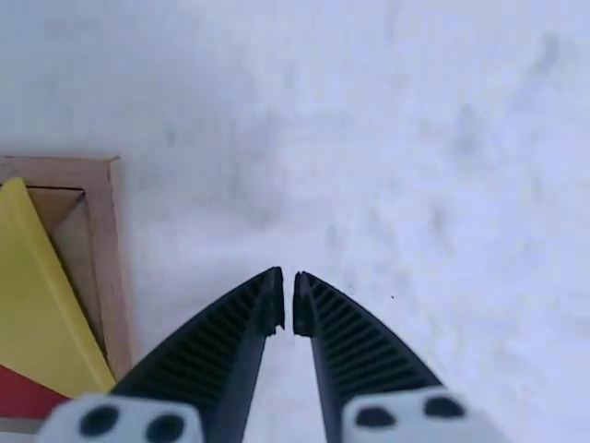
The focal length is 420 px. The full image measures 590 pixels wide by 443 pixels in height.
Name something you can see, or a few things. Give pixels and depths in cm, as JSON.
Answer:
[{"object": "yellow triangle", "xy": [32, 295], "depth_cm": 15.1}, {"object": "tray", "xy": [103, 241], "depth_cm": 15.0}]

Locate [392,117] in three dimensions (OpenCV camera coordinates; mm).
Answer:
(32, -31, 133)

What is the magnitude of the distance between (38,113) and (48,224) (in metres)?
0.038

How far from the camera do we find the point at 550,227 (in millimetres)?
142

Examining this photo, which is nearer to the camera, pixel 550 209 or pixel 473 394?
pixel 550 209

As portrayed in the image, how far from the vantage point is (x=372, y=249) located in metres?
0.151

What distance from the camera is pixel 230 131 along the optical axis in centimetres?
14.0

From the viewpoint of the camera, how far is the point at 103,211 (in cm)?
14.6

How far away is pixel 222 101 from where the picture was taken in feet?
0.448

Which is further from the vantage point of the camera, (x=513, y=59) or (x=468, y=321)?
(x=468, y=321)

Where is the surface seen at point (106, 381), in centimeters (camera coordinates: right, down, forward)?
(-7.3, 6.6, 16.8)

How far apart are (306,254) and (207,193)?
0.042 m

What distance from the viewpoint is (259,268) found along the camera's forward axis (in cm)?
15.8

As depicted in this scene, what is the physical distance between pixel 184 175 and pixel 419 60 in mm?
85

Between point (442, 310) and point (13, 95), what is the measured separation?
17.1 cm

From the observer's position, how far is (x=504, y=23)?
0.121 metres

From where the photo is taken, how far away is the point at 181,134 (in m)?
0.142

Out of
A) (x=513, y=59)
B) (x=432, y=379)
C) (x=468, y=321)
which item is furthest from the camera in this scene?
(x=468, y=321)
